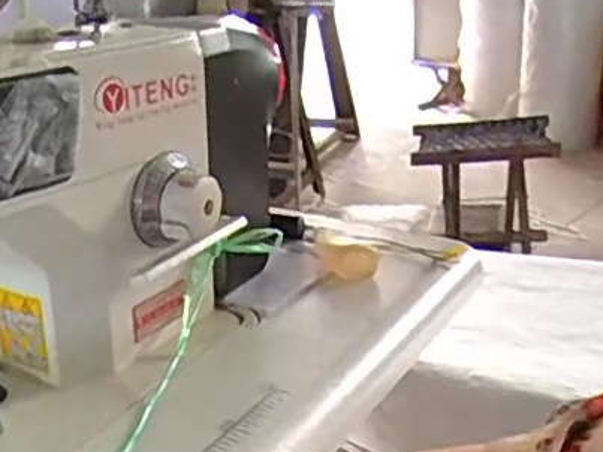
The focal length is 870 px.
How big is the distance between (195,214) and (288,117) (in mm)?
1432

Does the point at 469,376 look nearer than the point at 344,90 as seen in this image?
Yes

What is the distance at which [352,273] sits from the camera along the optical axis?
656 millimetres

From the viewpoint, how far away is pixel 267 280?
64.5 cm

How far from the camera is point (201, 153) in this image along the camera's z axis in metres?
0.58

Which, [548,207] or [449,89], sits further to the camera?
[449,89]

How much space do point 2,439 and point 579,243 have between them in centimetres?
148.9

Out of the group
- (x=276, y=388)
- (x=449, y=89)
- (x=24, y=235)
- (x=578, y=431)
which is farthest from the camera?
(x=449, y=89)

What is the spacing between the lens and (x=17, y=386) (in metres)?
0.55

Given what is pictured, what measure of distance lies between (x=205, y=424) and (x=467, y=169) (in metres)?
0.96

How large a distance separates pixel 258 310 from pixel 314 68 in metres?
1.59

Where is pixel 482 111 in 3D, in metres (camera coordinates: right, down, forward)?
(0.418, -0.265, 2.018)

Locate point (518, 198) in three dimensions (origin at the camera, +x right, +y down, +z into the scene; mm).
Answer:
(350, -45, 1414)

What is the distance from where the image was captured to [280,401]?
524mm

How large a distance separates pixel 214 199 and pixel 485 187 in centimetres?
95.1

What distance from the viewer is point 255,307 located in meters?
0.62

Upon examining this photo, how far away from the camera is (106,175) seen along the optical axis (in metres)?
0.51

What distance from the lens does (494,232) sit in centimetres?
158.0

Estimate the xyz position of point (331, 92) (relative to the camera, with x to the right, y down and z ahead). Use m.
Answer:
(0.076, -0.344, 2.228)

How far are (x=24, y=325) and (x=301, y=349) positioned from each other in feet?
0.59

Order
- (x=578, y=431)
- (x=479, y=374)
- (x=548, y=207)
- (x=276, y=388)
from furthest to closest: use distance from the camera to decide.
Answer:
(x=548, y=207), (x=479, y=374), (x=276, y=388), (x=578, y=431)

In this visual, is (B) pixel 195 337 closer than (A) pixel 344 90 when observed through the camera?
Yes

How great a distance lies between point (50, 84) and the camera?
0.47 meters
